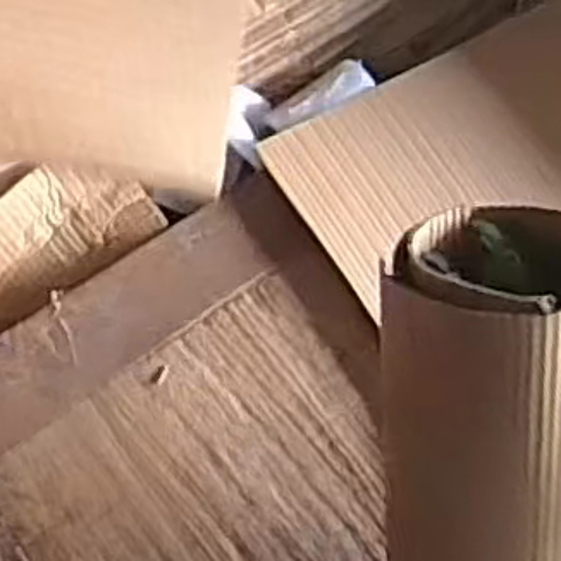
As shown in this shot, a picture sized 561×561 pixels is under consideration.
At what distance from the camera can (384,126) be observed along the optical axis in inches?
38.98

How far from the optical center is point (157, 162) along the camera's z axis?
1.524ft

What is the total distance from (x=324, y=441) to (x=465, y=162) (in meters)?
0.286

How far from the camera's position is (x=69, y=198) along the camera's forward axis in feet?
3.007

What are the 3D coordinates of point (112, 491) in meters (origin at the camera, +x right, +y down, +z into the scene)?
(-0.134, 0.168, 0.829)

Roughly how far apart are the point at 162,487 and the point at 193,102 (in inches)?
17.55

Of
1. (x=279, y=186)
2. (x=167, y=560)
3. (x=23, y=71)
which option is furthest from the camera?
(x=279, y=186)

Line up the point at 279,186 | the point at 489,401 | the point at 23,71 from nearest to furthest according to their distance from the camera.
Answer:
1. the point at 23,71
2. the point at 489,401
3. the point at 279,186

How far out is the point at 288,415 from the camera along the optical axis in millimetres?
875

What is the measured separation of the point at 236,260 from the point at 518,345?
15.95 inches

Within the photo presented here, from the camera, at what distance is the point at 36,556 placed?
802mm

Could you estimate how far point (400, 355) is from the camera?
0.600m

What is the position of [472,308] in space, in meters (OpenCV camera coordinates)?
(0.097, 0.015, 0.556)

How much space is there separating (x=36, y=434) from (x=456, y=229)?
0.388 metres

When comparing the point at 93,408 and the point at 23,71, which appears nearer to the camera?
the point at 23,71

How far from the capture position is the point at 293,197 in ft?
3.074

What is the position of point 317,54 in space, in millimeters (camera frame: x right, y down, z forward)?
(34, -217, 1027)

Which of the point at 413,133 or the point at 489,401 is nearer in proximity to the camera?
the point at 489,401

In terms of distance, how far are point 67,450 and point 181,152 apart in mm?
435

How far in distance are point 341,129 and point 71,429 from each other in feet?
1.215

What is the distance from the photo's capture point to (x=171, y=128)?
1.522 ft

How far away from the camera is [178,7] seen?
454 mm

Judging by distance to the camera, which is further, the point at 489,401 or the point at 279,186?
the point at 279,186
